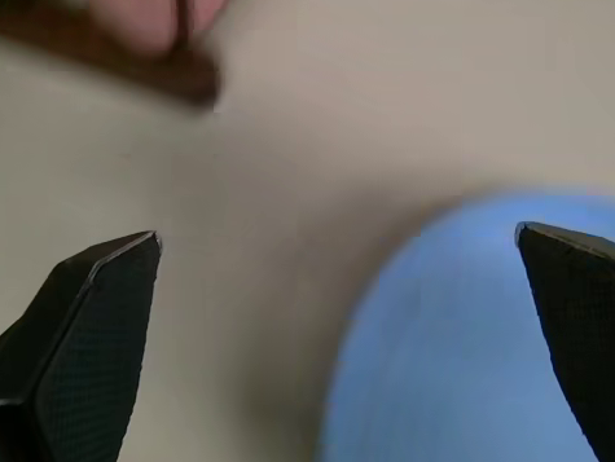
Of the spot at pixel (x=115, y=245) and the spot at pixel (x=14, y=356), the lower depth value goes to the spot at pixel (x=14, y=356).
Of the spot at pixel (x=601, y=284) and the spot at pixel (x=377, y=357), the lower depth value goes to the spot at pixel (x=601, y=284).
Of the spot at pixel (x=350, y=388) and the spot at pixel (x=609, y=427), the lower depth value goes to the spot at pixel (x=609, y=427).
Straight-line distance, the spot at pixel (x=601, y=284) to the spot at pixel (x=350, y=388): 0.11 metres.
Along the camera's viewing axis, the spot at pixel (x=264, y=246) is 0.19 metres out.
